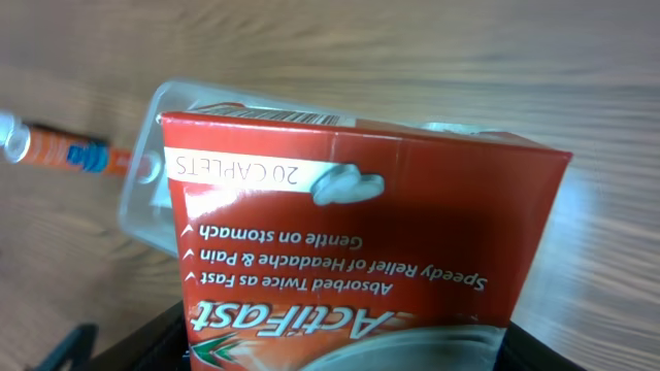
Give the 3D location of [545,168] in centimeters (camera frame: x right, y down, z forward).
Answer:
(3.6, -0.3, 5.4)

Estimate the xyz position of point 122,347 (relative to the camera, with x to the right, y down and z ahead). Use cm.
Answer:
(-3.8, 3.0, 6.1)

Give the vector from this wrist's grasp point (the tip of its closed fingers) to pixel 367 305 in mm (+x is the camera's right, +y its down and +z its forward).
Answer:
(8, -12, -33)

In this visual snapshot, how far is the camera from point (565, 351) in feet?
0.860

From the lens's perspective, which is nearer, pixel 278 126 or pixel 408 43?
pixel 278 126

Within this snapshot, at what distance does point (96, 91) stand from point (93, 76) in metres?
0.022

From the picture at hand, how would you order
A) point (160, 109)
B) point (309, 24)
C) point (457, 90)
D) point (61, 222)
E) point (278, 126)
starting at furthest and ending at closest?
point (61, 222) > point (309, 24) > point (457, 90) > point (160, 109) > point (278, 126)

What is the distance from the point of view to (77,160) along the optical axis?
30.3cm

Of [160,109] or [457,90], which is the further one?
[457,90]

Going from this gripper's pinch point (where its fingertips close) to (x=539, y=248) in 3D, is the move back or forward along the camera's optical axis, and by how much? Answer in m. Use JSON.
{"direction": "forward", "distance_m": 0.180}

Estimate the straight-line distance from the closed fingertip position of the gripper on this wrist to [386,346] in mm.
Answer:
32

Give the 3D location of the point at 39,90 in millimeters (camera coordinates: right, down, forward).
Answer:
(-405, -133, 467)

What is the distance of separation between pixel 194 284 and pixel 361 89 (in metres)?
0.300

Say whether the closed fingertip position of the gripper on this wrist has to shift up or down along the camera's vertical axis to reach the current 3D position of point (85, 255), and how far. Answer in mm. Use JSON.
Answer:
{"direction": "down", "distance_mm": 54}

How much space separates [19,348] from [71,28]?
0.432 m

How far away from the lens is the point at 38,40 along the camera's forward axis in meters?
0.478

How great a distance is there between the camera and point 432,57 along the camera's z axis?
1.037 feet

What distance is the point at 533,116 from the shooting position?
11.26 inches

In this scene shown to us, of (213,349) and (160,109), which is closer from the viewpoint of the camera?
(213,349)

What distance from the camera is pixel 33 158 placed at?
274 millimetres

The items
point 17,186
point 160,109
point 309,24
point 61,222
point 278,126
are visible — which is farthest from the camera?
point 17,186

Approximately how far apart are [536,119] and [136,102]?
0.439m

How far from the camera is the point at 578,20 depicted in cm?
28.4

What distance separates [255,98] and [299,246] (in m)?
0.335

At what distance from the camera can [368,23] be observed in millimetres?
338

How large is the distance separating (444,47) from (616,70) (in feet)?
0.451

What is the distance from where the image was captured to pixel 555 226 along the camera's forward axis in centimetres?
27.3
